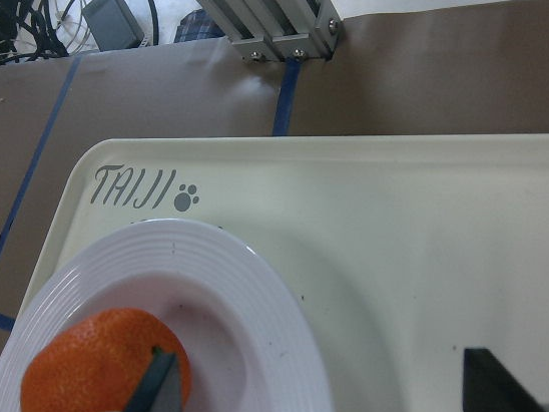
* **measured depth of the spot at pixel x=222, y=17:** 276 mm
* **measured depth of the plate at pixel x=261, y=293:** 225 mm
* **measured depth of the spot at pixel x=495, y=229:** 208 mm
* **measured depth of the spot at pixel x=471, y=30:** 247 mm
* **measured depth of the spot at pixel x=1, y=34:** 582 mm
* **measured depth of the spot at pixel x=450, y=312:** 206 mm
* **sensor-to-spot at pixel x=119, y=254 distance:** 270 mm
